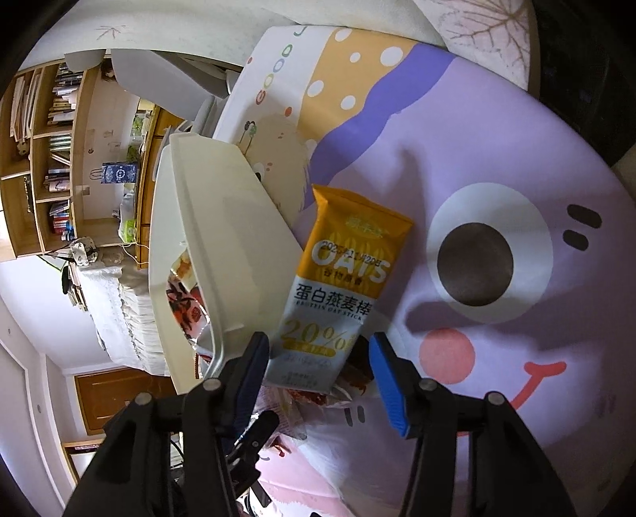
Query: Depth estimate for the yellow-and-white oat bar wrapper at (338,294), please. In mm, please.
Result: 115 mm, roughly.
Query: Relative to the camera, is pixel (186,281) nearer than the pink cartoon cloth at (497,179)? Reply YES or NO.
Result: NO
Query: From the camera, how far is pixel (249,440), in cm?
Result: Approximately 15.4 cm.
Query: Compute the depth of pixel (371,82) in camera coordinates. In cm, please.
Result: 12.2 cm, roughly.
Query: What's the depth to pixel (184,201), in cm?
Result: Roughly 13.3 cm.
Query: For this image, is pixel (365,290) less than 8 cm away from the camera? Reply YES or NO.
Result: NO
